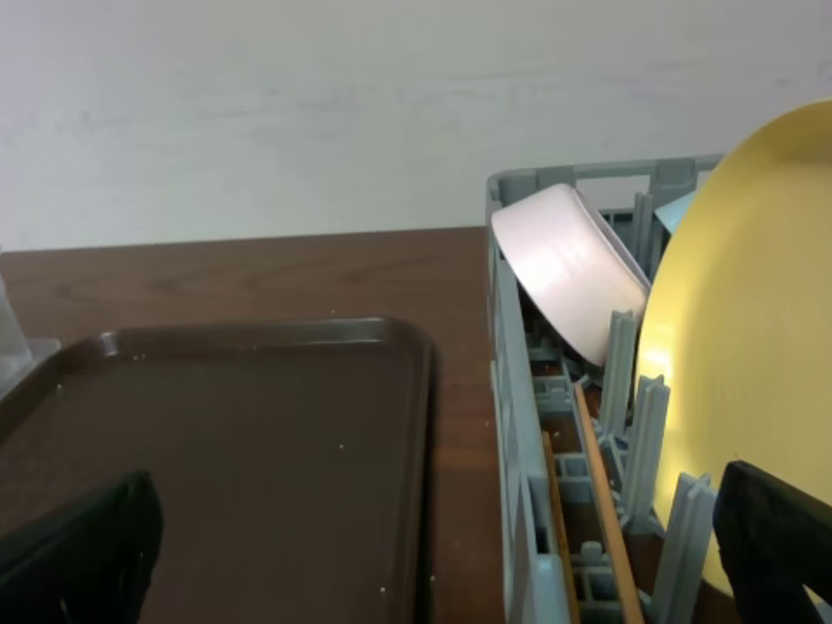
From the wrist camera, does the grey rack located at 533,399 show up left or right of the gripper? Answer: Should be right.
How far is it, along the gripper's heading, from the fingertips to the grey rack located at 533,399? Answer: Around 11.3 centimeters to go.
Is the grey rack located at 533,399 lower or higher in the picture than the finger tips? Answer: In the picture, the grey rack located at 533,399 appears higher than the finger tips.
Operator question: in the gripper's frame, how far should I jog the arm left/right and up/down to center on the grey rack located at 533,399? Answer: Shift 4.1 centimeters to the right and 5.1 centimeters down.
